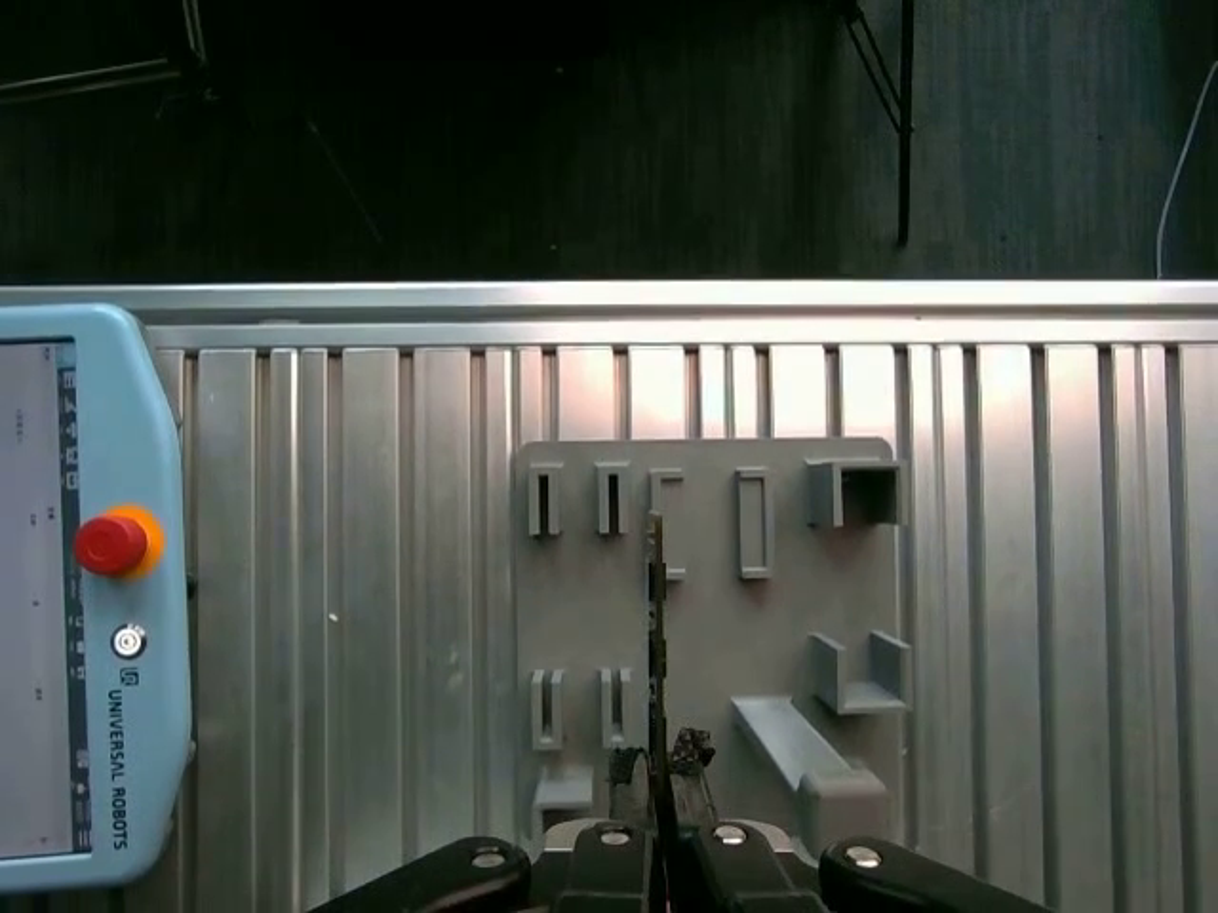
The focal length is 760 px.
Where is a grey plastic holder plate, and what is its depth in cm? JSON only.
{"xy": [781, 571], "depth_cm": 41.3}
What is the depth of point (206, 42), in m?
1.247
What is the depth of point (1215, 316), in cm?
43.3
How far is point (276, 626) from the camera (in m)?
0.411
